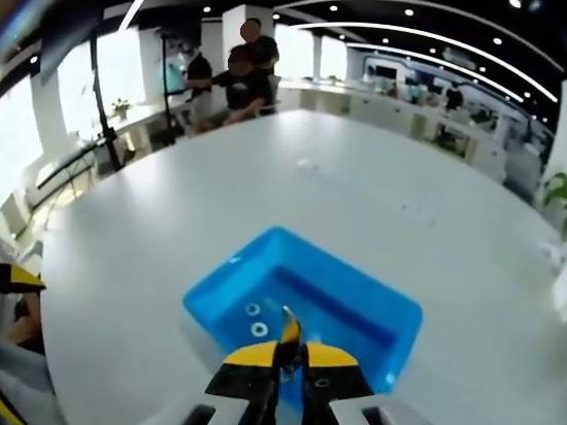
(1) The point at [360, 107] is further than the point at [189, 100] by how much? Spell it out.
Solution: Three hundred forty-six millimetres.
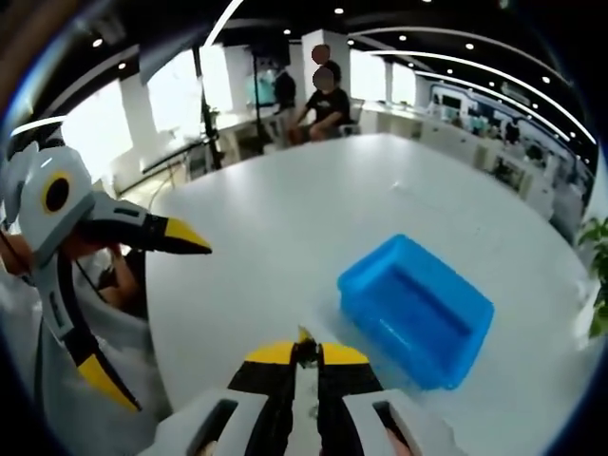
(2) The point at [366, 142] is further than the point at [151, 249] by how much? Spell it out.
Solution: Six hundred thirty-six millimetres.
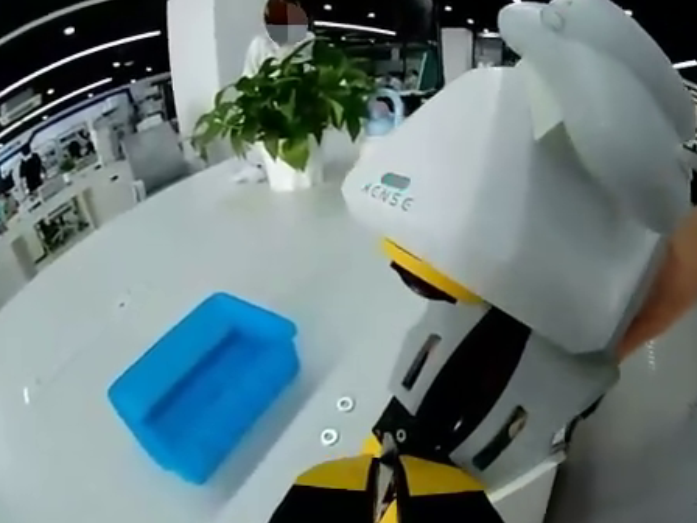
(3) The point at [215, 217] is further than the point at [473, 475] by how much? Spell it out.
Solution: Five hundred seventy-six millimetres.
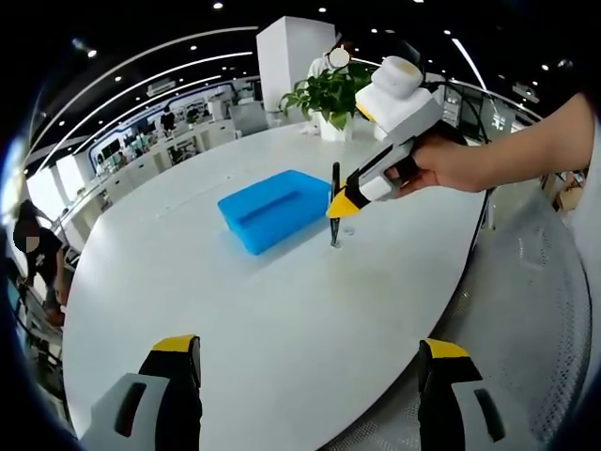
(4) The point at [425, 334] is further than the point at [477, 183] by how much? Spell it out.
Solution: Thirty-seven millimetres.
